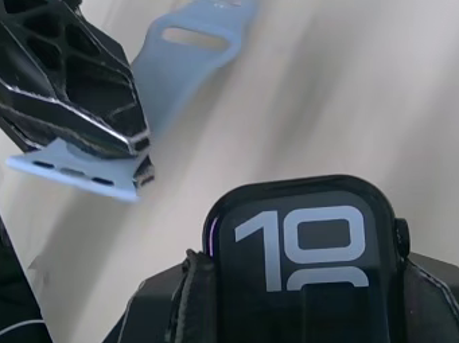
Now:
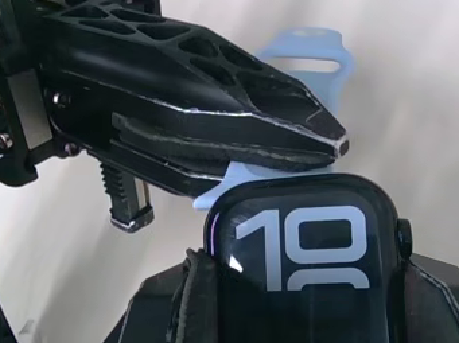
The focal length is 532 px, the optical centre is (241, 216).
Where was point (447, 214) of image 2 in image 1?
[420, 156]
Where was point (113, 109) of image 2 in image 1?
moved
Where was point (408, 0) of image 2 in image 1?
out of view
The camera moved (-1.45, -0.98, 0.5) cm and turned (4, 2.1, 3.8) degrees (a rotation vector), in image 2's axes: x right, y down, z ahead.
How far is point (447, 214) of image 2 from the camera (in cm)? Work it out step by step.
Same point in image 1: (420, 156)
Lens distortion: small
Corrected for the turn = (420, 156) rotated by (-4, -2.1, -3.8) degrees = (394, 183)
Disparity in x = 394 − 447 = -53 px
Pixels from centre = 394 − 241 = 153 px
Depth = (focal length × move right − pixels from centre × move ahead) / disparity = (532 × (-1.45) − 153 × 0.5) / (-53) = (-771.4 − 76.5) / (-53) = -847.9 / (-53) = 16.0 cm
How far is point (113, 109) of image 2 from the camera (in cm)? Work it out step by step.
Same point in image 1: it moved, so can't triangulate
Depth by eye ≈ 11.2 cm
